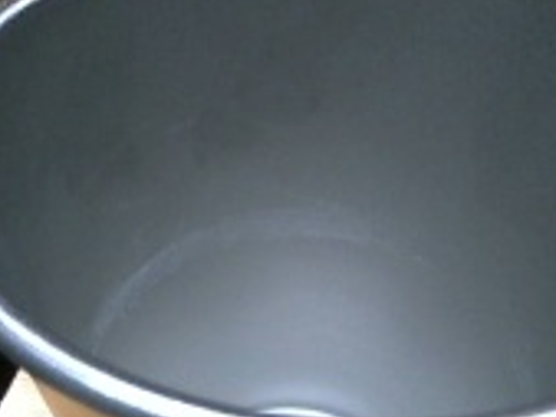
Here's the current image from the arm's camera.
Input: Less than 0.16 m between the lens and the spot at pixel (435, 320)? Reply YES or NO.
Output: YES
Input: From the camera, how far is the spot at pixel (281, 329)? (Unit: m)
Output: 0.13 m
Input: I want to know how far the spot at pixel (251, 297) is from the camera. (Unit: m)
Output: 0.13 m
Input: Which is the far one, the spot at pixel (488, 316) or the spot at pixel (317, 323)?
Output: the spot at pixel (317, 323)
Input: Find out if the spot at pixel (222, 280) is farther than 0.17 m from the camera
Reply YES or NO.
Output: NO
